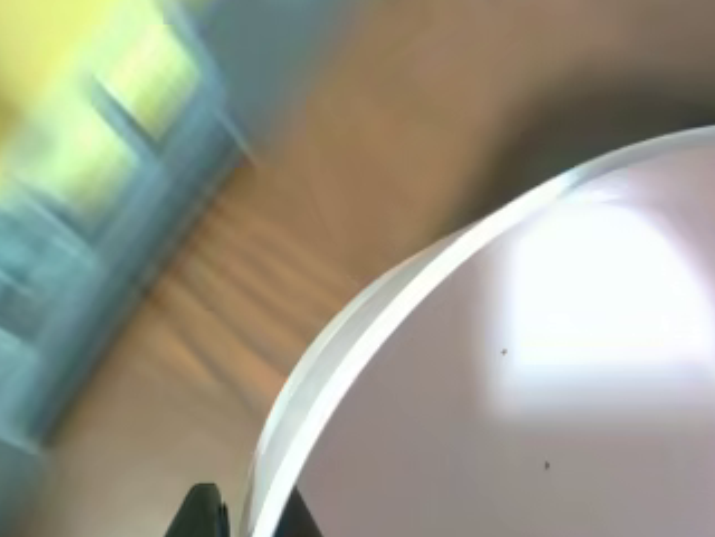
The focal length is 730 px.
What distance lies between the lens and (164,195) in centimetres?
27.2

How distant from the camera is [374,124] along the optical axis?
12.35 inches

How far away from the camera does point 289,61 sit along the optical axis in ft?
1.02

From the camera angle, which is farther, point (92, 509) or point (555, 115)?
point (555, 115)

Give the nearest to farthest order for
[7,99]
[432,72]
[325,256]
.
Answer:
[7,99] → [325,256] → [432,72]

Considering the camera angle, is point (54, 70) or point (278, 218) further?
point (278, 218)

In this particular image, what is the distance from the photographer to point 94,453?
274 mm

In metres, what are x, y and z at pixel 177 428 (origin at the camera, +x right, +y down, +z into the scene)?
(-0.071, 0.063, 0.276)

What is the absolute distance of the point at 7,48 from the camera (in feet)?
0.72

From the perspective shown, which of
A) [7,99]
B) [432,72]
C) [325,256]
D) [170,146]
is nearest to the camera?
[7,99]

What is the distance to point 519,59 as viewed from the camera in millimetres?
320

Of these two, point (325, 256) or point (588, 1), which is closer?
point (325, 256)

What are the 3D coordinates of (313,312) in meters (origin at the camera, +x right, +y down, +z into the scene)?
(-0.018, 0.017, 0.289)

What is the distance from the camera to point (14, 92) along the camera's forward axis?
224 mm

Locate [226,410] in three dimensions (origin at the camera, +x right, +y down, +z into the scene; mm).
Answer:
(-51, 55, 278)

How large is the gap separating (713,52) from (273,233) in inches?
7.38

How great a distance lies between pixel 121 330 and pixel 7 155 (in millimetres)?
94

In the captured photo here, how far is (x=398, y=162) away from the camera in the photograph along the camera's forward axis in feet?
1.01

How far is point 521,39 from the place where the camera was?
0.32m

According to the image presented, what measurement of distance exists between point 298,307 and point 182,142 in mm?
79

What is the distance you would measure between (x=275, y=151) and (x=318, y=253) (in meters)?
0.05

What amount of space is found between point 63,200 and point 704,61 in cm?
25.4
